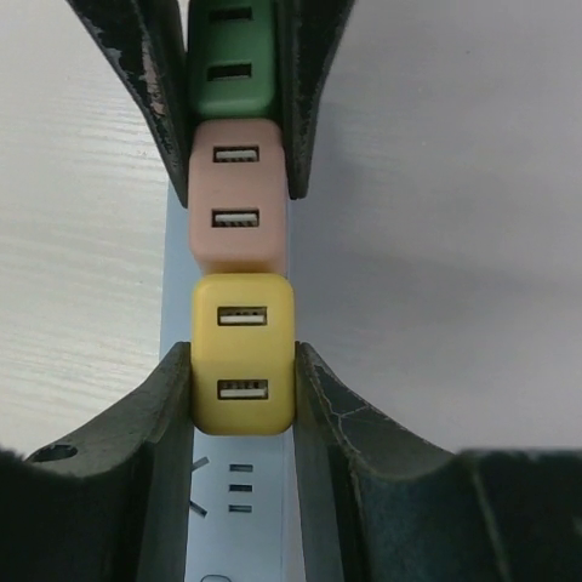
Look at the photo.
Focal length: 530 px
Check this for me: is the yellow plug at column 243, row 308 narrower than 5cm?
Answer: yes
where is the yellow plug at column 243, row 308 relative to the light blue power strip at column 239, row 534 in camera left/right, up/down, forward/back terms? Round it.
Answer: 0cm to the right, then 7cm up, then 4cm back
